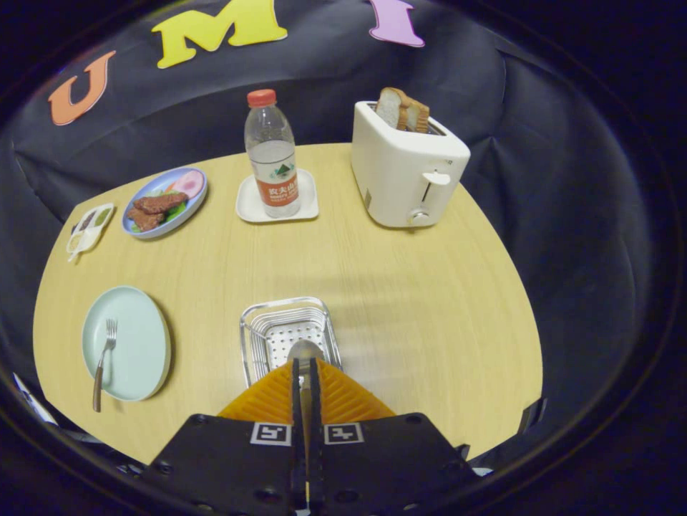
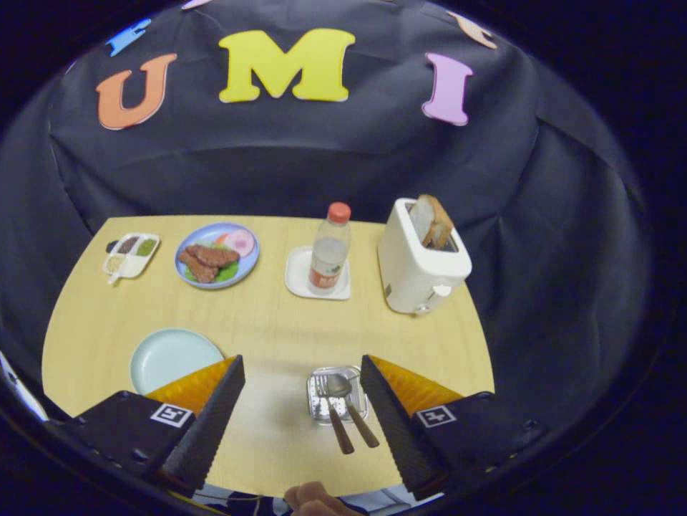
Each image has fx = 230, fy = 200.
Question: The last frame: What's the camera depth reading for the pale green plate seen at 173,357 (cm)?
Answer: Approximately 29.4 cm.

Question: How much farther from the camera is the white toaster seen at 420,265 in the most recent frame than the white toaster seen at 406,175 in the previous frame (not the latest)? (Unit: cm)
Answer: 9.9 cm.

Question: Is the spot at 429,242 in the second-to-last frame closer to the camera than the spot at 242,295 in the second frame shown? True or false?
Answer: True.

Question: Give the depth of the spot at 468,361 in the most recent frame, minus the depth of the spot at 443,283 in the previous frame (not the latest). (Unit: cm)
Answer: 8.6 cm.

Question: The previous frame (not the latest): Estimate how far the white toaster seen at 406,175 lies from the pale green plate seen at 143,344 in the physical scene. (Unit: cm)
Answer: Approximately 43.5 cm.

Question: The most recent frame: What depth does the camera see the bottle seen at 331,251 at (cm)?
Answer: Approximately 35.9 cm.

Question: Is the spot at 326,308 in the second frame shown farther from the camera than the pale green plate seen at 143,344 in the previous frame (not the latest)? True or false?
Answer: True.

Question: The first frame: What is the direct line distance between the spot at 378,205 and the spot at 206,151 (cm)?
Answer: Approximately 54.7 cm.

